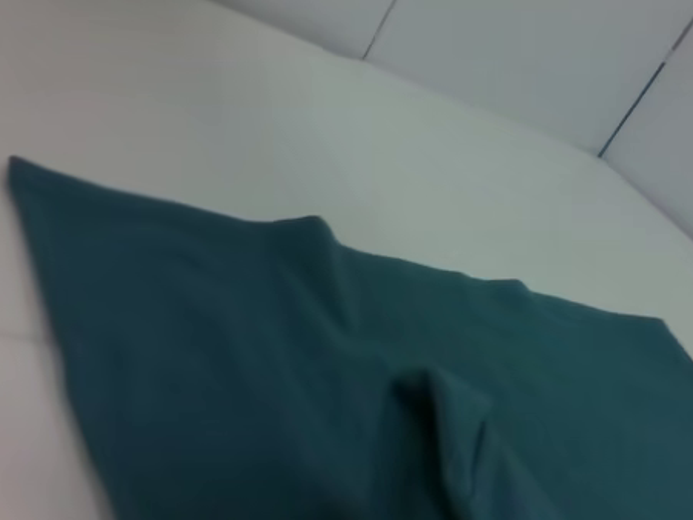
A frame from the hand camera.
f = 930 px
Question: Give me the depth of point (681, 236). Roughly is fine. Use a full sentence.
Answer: Seen from the camera, point (681, 236) lies at a depth of 110 centimeters.

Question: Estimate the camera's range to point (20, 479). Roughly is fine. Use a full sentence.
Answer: The depth of point (20, 479) is 30 centimeters.

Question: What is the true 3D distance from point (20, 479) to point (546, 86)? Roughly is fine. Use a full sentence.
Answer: Measured in 3D, the distance from point (20, 479) to point (546, 86) is 95 centimeters.

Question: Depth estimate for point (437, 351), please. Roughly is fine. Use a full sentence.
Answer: The camera sees point (437, 351) at a depth of 52 centimeters.

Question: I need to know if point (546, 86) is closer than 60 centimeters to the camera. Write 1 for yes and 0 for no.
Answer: 0

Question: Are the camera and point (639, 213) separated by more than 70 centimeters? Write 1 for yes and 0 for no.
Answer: 1

